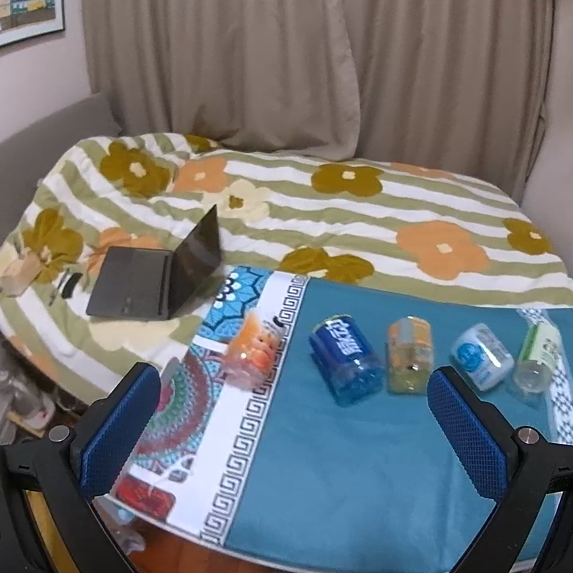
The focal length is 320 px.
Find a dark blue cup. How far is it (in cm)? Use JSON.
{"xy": [346, 359], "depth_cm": 34.1}
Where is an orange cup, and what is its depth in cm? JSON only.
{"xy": [253, 354], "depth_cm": 34.9}
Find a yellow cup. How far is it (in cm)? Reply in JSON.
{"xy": [409, 354], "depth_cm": 34.6}
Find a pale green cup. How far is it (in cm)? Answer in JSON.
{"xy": [536, 354], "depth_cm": 33.0}
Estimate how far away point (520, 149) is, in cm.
118.8
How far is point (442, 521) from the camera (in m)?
0.239
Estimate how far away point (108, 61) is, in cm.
110.2
